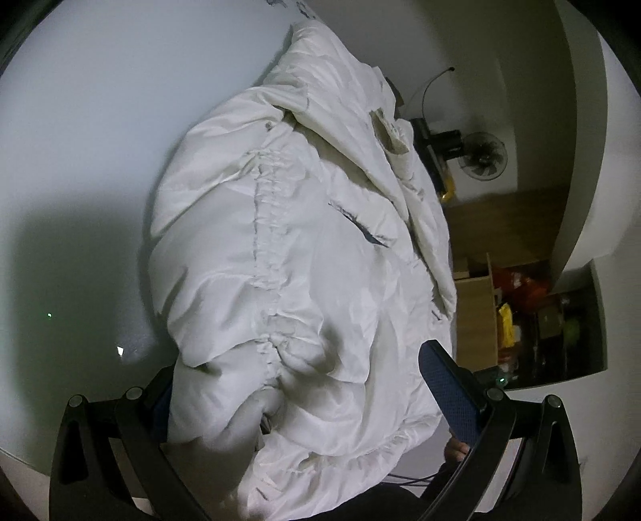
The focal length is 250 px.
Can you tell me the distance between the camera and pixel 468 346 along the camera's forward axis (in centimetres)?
161.6

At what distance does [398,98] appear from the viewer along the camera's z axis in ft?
4.458

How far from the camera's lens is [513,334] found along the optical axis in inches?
55.17

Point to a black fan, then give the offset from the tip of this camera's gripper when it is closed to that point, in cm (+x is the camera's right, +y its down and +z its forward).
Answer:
(480,156), offset (136.6, -97.2, 139.4)

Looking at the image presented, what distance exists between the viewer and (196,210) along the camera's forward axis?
0.324ft

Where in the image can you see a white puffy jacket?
[304,249]

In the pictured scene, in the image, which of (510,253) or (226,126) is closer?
(226,126)

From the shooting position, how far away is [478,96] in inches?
49.59

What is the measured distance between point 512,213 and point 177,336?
3021 mm

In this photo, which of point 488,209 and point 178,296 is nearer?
point 178,296

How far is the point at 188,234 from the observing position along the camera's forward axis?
0.095 metres

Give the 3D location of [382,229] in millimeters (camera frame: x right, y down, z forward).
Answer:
(76, -46, 265)

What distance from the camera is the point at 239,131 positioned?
0.118 m

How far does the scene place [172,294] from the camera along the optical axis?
9.3cm

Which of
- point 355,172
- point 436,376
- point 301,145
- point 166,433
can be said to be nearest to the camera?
point 166,433

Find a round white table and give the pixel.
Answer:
[80,140]

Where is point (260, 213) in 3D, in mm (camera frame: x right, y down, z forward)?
(-27, -29, 120)

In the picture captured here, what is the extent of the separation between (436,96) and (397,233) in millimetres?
1944

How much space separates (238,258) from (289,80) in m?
0.172

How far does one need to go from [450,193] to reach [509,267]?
0.951 meters
